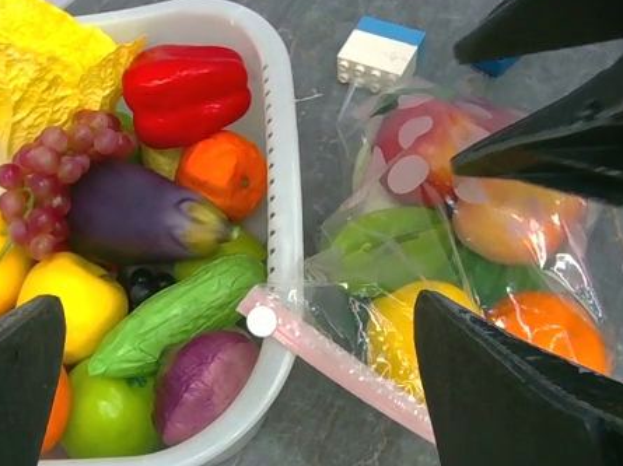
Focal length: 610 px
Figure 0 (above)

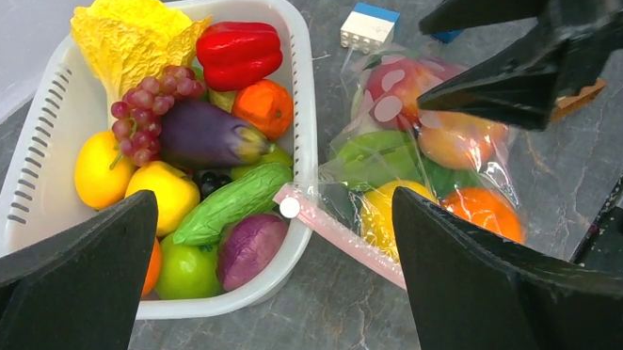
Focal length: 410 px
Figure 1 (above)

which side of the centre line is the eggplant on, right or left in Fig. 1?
Left.
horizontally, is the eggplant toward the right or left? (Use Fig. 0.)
Left.
